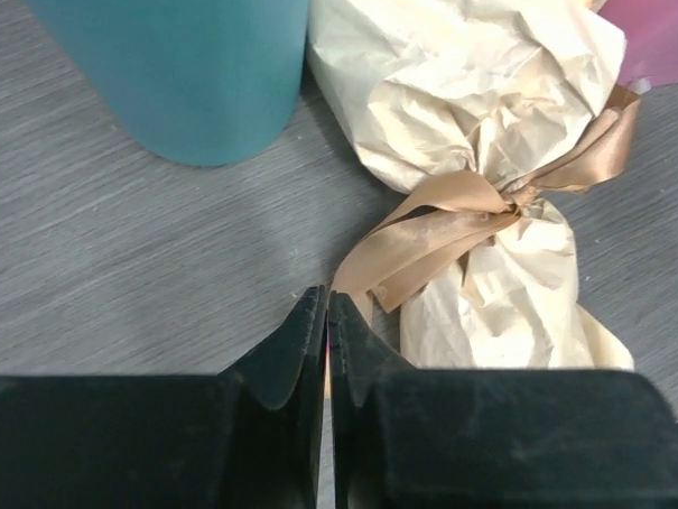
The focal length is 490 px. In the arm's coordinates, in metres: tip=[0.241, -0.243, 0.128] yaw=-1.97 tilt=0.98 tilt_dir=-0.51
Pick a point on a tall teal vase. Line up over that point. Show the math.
Tall teal vase: pixel (180, 38)
Spot straight below the gripper: (292, 295)
Error right in the picture: about -0.041 m
Error up in the picture: about 0.067 m
Picture right, in the arm's axes = (cos(yaw), sin(yaw)) = (cos(-1.97), sin(-1.97)) = (-0.389, -0.921)
Picture up, in the arm's axes = (-sin(yaw), cos(yaw)) = (0.921, -0.389)
Move = error right * picture right + error up * picture up = -0.041 * (-0.389, -0.921) + 0.067 * (0.921, -0.389) = (0.078, 0.012) m
Goal = tip + move = (0.241, -0.243) + (0.078, 0.012) = (0.319, -0.231) m
Distance to move = sqrt(0.078^2 + 0.012^2) = 0.079 m
Already lined up (within 0.02 m)? 0.079 >= 0.02, so no
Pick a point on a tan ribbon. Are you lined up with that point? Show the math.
Tan ribbon: pixel (418, 242)
Spot straight below the gripper: (292, 295)
Error right in the picture: about 0.053 m
Error up in the picture: about 0.024 m
Picture right, in the arm's axes = (cos(yaw), sin(yaw)) = (cos(-1.97), sin(-1.97)) = (-0.389, -0.921)
Picture up, in the arm's axes = (-sin(yaw), cos(yaw)) = (0.921, -0.389)
Move = error right * picture right + error up * picture up = 0.053 * (-0.389, -0.921) + 0.024 * (0.921, -0.389) = (0.001, -0.058) m
Goal = tip + move = (0.241, -0.243) + (0.001, -0.058) = (0.242, -0.301) m
Distance to move = sqrt(0.001^2 + (-0.058)^2) = 0.058 m
Lined up (within 0.02 m)? 0.058 >= 0.02, so no
